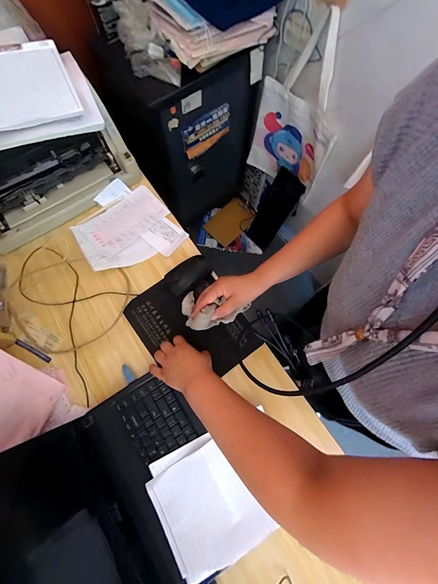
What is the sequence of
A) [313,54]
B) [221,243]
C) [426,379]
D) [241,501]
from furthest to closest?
[221,243] → [313,54] → [241,501] → [426,379]

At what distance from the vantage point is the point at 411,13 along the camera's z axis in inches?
21.86

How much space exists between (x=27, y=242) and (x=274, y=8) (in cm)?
91.4

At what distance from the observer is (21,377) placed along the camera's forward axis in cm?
44.9

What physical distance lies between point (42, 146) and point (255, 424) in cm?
64.5

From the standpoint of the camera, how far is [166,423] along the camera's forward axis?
478 mm

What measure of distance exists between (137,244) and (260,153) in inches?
32.27

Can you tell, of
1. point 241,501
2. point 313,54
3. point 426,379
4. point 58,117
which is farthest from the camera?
point 313,54

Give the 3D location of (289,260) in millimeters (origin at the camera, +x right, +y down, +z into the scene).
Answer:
(129, -58, 474)

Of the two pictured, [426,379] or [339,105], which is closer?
[426,379]

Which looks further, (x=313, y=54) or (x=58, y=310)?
(x=313, y=54)

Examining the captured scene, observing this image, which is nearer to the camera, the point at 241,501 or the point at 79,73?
the point at 241,501

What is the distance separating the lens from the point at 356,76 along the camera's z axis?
66.6 centimetres

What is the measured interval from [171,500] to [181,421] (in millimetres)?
120

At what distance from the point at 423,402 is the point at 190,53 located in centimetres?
91.2

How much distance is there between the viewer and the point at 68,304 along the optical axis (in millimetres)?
561

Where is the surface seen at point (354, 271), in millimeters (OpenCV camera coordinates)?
(148, -22, 283)

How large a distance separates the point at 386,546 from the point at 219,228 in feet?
4.629

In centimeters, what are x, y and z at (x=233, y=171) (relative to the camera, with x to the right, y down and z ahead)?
(7.7, -61.9, 132.8)

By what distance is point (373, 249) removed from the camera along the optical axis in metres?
0.257

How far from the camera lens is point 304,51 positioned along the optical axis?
0.740 meters

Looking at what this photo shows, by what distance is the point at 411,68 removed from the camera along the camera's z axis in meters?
0.607

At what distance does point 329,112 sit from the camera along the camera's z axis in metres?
0.785
